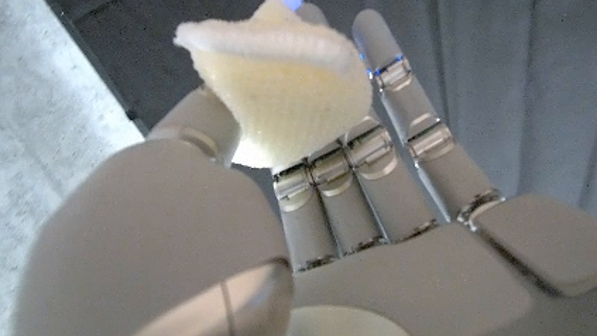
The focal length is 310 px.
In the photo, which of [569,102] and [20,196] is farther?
[20,196]

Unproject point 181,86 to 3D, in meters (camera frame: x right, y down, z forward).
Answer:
(-0.249, -0.160, 0.705)

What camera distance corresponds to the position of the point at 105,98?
33.54 inches

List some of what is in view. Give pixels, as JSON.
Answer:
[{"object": "small pale yellow wad", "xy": [278, 78]}]

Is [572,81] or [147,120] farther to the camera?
[147,120]

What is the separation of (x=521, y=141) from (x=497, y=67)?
0.375 ft

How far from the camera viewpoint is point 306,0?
1.553ft

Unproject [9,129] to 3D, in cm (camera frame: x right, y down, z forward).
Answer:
(-59.9, -7.4, 71.3)

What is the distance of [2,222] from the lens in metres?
0.696

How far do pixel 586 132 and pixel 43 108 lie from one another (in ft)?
3.365

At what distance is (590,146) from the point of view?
1.298 ft

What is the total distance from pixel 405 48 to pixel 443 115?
11.2 cm

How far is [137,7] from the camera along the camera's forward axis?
0.632 m

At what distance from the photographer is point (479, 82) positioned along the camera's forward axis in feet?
1.377

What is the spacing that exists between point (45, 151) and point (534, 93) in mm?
952

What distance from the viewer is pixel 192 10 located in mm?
579

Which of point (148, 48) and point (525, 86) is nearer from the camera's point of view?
point (525, 86)

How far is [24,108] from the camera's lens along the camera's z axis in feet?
2.411
